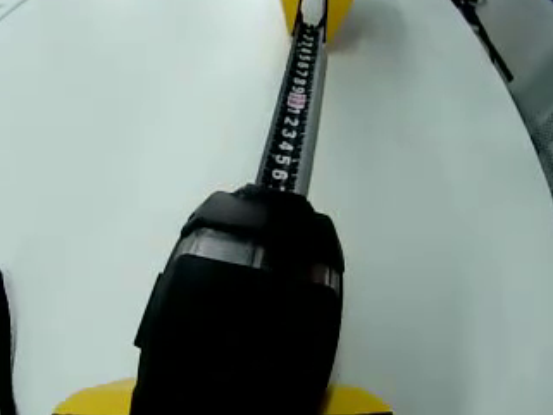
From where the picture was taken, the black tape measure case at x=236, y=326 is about 76 millimeters away.
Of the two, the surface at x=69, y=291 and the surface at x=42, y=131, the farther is the surface at x=42, y=131.
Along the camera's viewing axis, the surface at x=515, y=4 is 1567 millimeters out.
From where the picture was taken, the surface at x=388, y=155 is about 234 millimeters away.
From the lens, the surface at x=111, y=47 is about 270 millimeters away.
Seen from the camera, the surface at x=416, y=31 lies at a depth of 361 millimeters.
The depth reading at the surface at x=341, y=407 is 87 millimeters.
